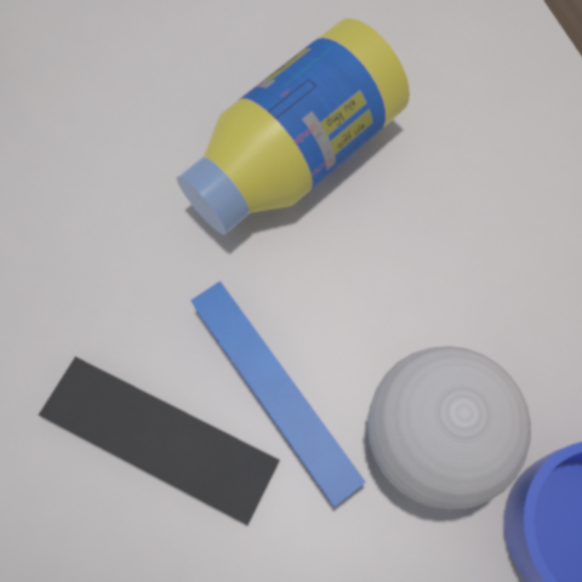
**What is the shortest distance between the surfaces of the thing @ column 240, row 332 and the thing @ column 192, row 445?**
~0.6 cm

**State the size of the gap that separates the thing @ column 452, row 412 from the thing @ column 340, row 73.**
~8.1 cm

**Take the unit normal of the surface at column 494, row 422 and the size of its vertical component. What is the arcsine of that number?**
~68 degrees

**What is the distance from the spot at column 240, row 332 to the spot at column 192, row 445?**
~4.8 cm

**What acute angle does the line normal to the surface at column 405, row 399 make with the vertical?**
~40 degrees

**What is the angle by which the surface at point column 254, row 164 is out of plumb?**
~50 degrees

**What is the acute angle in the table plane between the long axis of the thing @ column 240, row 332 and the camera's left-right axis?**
~55 degrees

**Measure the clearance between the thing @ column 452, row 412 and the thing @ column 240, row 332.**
~0.9 cm

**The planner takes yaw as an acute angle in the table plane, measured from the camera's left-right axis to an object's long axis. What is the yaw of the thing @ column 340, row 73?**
~43 degrees

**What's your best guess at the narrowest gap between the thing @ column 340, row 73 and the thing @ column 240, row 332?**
~1.9 cm

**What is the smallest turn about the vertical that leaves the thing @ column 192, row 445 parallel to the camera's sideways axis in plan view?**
~27 degrees

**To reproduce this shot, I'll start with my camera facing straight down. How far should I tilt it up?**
~20 degrees

